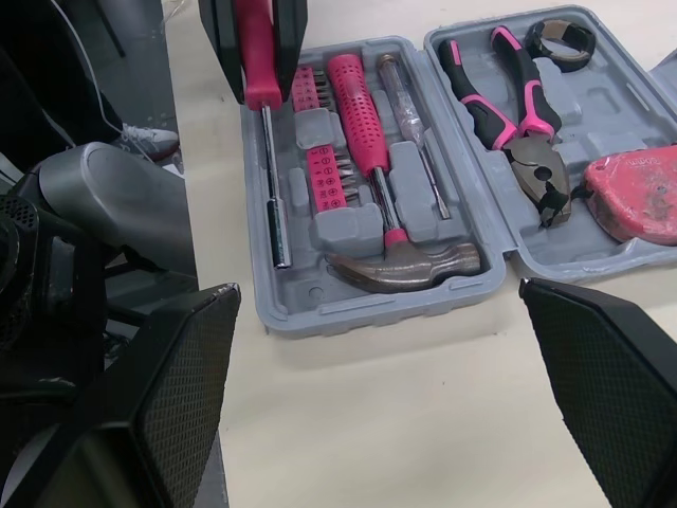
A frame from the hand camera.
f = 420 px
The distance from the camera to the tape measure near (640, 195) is 207 millimetres.
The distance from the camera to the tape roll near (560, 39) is 292 millimetres.
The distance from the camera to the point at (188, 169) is 270 millimetres.
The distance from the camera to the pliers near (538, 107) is 245 millimetres.
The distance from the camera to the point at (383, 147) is 244 millimetres.
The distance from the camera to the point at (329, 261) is 210 millimetres.
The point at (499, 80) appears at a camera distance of 273 millimetres.
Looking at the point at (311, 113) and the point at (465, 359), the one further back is the point at (311, 113).
